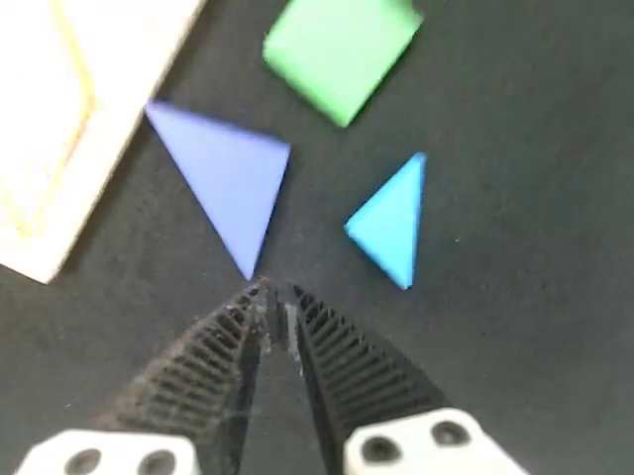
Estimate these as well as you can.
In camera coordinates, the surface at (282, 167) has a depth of 0.149 meters.
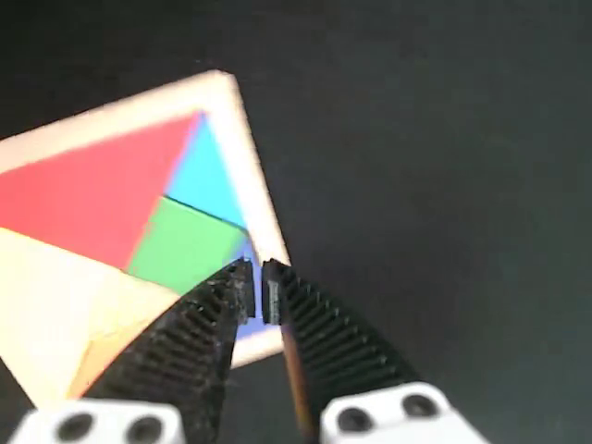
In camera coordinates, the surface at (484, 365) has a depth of 0.232 meters.
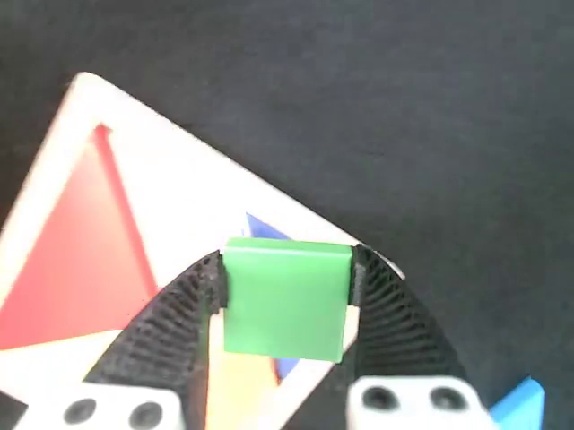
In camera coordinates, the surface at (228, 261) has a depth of 0.122 meters.
